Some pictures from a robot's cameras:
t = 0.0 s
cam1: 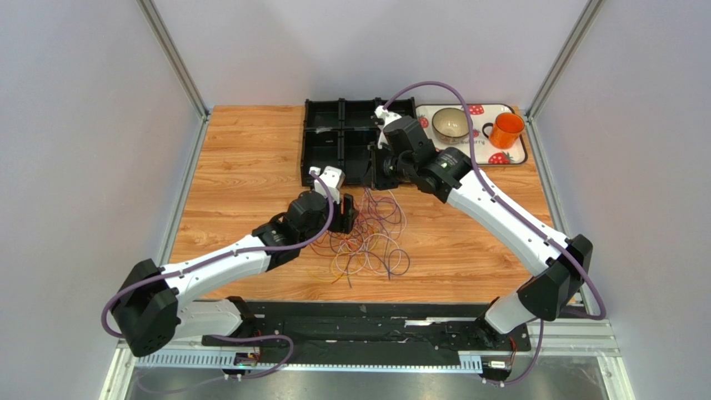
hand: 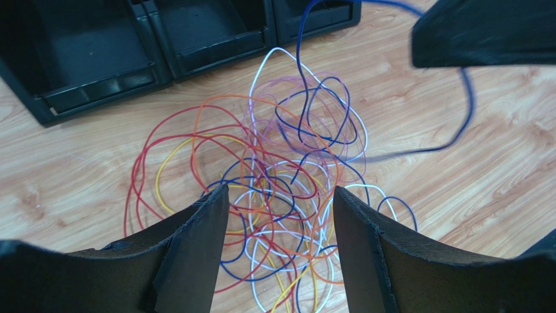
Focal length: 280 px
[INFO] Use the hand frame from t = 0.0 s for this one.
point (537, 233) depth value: 0.366 m
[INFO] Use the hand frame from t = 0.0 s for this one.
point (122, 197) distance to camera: 0.273 m
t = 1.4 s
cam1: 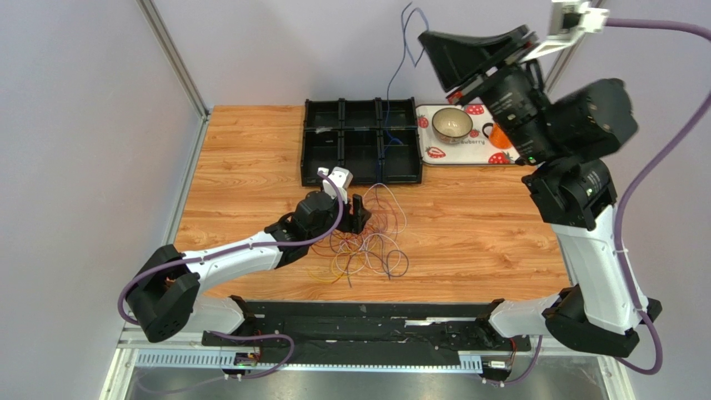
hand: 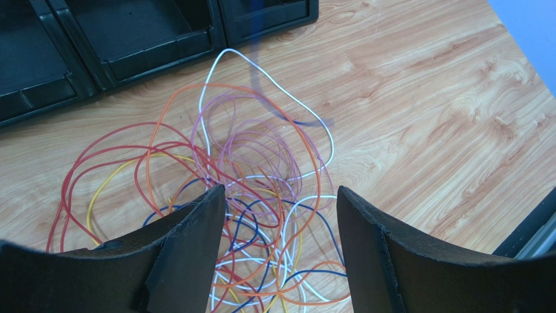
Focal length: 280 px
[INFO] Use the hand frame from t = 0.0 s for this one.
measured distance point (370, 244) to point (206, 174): 0.235 m
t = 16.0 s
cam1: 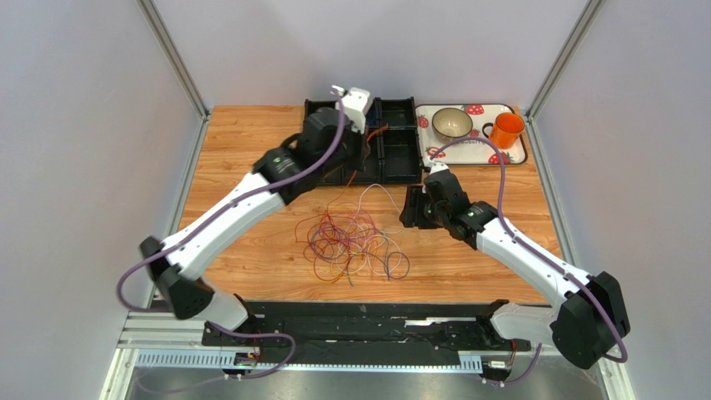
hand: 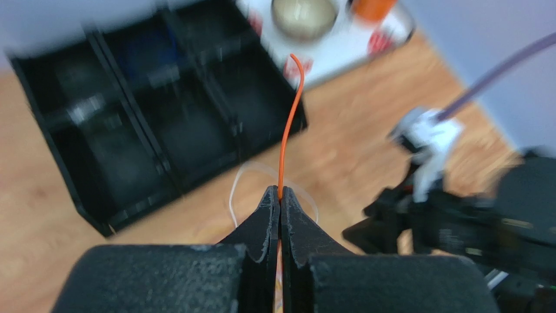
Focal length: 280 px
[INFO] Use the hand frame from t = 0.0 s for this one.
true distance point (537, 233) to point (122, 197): 0.503 m
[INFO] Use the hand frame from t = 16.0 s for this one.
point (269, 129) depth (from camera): 0.518 m
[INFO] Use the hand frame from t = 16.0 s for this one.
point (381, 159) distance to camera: 0.536 m
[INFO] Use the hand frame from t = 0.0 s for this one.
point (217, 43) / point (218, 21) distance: 0.076 m
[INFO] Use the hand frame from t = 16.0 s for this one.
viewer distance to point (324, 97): 0.559 m
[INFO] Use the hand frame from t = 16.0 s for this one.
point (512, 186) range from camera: 0.176 m
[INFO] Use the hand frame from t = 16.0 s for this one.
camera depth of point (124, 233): 0.438 m
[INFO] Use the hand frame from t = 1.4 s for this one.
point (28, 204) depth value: 0.223 m
